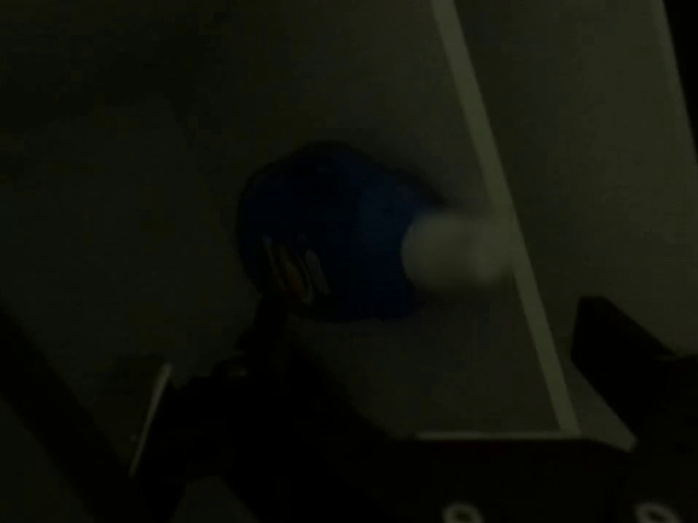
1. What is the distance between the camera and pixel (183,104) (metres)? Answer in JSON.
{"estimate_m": 0.357}
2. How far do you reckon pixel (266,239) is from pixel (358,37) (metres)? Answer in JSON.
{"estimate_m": 0.083}
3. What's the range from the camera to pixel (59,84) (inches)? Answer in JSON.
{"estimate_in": 11.1}
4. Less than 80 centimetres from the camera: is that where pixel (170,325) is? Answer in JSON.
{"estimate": true}
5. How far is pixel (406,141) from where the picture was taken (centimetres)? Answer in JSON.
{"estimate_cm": 18.9}
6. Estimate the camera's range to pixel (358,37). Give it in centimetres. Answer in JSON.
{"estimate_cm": 19.0}
